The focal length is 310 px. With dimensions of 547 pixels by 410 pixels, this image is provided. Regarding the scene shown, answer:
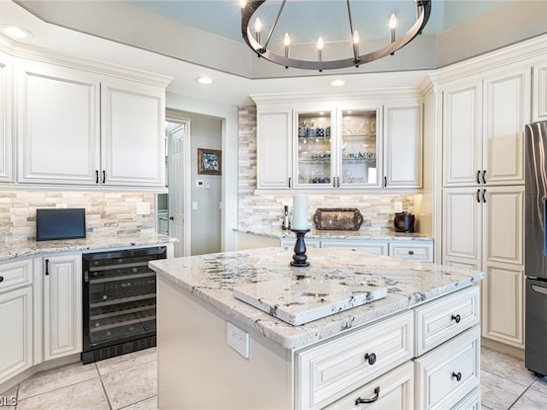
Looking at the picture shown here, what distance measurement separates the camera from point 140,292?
104 inches

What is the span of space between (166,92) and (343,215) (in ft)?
8.05

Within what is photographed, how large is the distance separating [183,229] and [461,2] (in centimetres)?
412

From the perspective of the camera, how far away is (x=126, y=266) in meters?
2.55

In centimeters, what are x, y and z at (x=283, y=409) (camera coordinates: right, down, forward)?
(3, 58, 90)

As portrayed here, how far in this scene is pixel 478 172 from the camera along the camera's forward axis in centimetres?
278

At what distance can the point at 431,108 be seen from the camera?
10.4ft

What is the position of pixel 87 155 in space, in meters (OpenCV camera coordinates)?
(-1.58, -0.42, 2.63)

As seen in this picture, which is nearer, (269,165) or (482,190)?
(482,190)

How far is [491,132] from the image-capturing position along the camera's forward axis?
2.70 meters

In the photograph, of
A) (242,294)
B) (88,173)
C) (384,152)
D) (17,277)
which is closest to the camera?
(242,294)

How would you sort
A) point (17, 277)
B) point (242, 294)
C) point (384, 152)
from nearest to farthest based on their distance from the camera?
1. point (242, 294)
2. point (17, 277)
3. point (384, 152)

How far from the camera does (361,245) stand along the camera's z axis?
318cm

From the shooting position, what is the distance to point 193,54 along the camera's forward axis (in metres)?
2.74

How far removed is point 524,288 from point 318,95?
102 inches

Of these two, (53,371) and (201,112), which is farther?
(201,112)

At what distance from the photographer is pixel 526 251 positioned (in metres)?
2.35

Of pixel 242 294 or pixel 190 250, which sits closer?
pixel 242 294

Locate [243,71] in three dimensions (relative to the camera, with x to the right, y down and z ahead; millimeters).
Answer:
(-291, -1305, 3063)

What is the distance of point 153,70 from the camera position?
112 inches

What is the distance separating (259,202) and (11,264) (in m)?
2.54

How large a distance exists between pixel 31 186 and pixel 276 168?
2308mm

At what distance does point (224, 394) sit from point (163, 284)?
685mm
